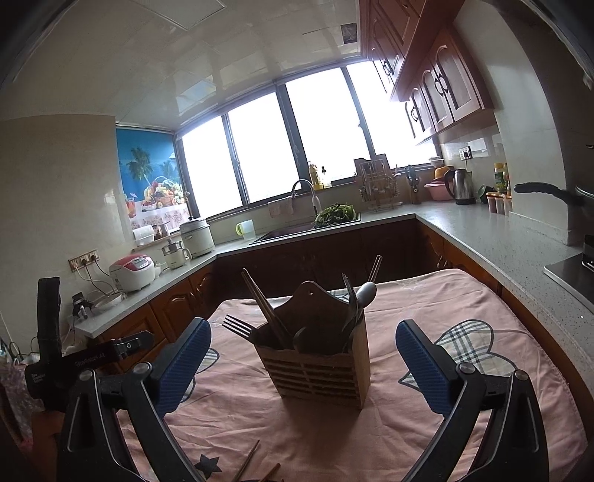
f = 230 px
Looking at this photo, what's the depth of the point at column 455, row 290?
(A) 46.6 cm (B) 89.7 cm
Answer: (A)
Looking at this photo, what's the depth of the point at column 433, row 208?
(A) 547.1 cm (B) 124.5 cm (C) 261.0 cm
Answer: (B)
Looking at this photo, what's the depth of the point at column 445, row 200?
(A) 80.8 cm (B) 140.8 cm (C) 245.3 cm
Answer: (B)
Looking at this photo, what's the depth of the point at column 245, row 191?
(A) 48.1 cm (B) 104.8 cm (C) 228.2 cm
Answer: (C)
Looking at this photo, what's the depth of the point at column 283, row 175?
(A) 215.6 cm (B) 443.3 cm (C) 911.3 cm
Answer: (A)
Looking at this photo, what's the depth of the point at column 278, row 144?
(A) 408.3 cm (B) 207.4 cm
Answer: (B)
